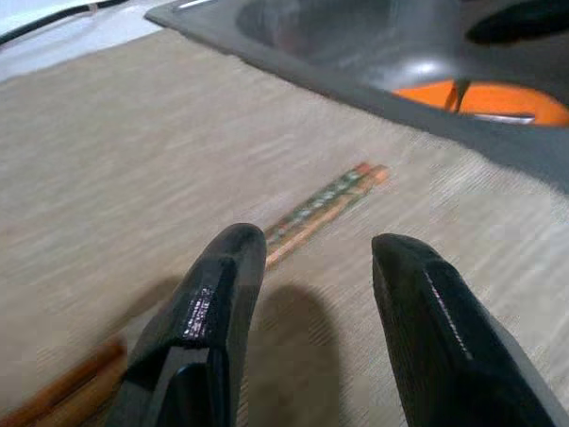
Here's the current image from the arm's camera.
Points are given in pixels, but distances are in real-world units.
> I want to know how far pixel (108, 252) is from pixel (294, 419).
3.5 in
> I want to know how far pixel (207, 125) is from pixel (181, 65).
3.5 in
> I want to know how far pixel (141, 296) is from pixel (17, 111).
7.0 in
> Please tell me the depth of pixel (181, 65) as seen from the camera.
10.3 in
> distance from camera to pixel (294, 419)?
3.7 in
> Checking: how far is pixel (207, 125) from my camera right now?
8.0 in
